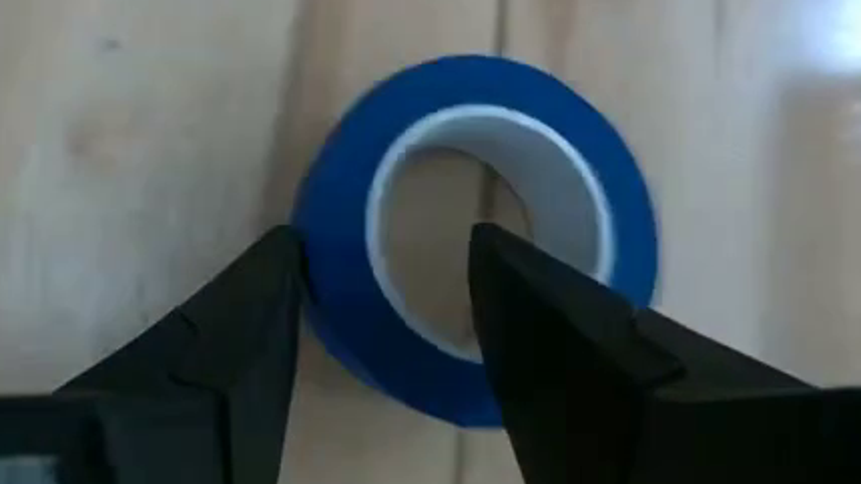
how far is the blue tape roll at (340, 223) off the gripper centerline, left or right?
Left: 10 millimetres
